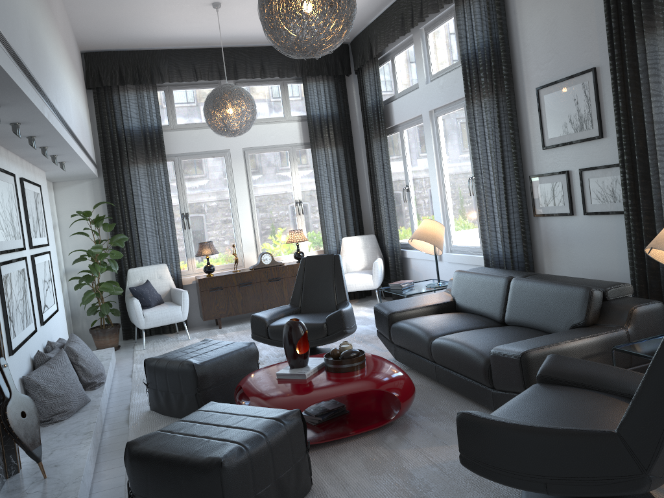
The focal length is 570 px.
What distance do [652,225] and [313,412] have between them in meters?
2.28

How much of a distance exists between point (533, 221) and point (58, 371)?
141 inches

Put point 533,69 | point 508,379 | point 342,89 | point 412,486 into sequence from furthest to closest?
point 342,89
point 533,69
point 508,379
point 412,486

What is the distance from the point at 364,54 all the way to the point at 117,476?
543 centimetres

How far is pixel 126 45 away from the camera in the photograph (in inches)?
253

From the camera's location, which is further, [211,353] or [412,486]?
[211,353]

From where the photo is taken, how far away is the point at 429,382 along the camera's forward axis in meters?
3.77

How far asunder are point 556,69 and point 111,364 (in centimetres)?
428

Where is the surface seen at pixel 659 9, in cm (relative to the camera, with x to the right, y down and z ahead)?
(179, -119, 315)

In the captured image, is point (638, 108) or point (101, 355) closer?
point (638, 108)

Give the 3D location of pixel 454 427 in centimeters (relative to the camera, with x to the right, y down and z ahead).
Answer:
(64, 106, 301)

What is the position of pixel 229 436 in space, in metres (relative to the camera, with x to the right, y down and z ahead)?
(-0.41, 0.85, 2.31)

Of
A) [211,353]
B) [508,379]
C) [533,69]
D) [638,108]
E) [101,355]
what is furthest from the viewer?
[101,355]

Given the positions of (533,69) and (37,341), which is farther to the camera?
(533,69)

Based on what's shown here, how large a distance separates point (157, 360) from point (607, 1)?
12.0 feet

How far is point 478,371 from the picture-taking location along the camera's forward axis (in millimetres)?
3114

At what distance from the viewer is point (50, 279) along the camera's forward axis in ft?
15.6

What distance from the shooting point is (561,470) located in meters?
1.85

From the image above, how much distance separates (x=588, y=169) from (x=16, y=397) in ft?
12.0

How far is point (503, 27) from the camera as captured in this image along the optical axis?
14.8ft

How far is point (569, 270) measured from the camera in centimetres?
425

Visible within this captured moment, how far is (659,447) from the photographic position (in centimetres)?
175

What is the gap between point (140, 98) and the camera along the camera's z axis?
6630 millimetres
